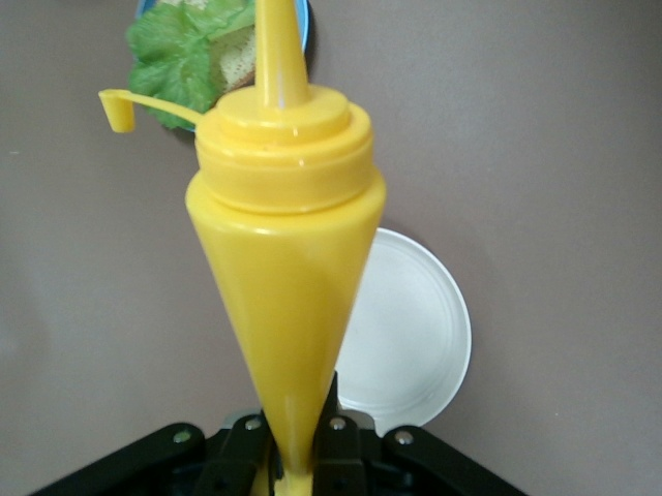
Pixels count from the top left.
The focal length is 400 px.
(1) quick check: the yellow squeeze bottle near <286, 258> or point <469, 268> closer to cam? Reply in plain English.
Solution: The closer one is the yellow squeeze bottle near <286, 258>.
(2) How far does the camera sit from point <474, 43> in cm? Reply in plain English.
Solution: It's 35.7cm away.
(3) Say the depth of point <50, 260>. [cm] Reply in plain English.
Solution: I'd say 51.3cm.
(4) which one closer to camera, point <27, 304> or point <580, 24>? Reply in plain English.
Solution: Point <580, 24> is closer to the camera.
